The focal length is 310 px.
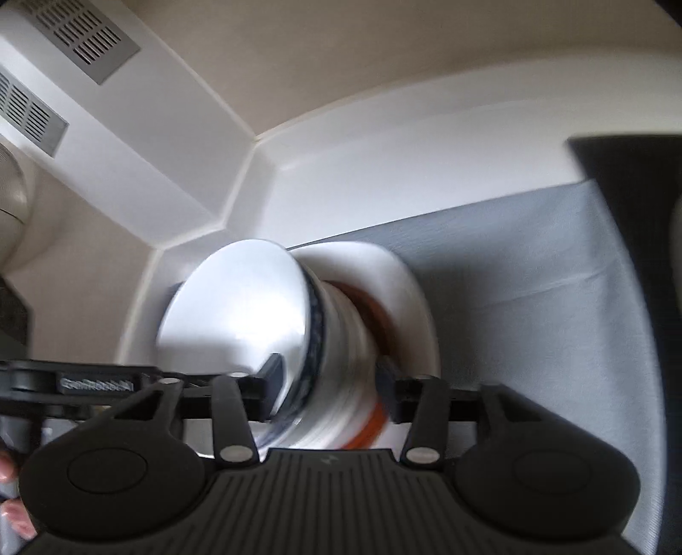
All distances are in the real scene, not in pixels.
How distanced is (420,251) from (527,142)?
0.160 m

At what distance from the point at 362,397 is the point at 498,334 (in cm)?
10.5

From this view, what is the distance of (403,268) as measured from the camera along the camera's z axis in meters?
0.213

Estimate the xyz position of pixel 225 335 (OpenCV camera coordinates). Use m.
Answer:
(-0.065, 0.030, 0.185)

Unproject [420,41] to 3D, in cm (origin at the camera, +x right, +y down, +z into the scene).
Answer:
(8.9, -24.5, 23.9)

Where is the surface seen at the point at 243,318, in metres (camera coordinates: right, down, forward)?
(-0.053, 0.019, 0.184)

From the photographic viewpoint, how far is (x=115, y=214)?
1.084 feet

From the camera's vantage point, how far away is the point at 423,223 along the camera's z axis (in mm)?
255

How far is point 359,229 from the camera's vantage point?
0.291m

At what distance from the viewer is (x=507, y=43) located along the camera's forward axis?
0.212m

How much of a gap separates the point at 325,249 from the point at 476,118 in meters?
0.221

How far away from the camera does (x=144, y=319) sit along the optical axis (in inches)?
14.35

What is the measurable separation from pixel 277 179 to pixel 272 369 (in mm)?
348

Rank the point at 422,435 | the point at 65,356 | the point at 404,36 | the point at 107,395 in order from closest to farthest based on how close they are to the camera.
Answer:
the point at 422,435 < the point at 107,395 < the point at 404,36 < the point at 65,356

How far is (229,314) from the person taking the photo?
18.4cm

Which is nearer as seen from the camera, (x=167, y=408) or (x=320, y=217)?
(x=167, y=408)

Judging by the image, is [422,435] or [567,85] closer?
[422,435]

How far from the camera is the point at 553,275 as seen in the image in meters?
0.181

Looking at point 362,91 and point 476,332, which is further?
point 362,91

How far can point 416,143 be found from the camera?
0.309m

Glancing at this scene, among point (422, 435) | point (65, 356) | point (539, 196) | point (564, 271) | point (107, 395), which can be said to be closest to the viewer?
point (422, 435)

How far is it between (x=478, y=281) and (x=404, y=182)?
0.437ft

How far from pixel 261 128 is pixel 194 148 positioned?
0.106m
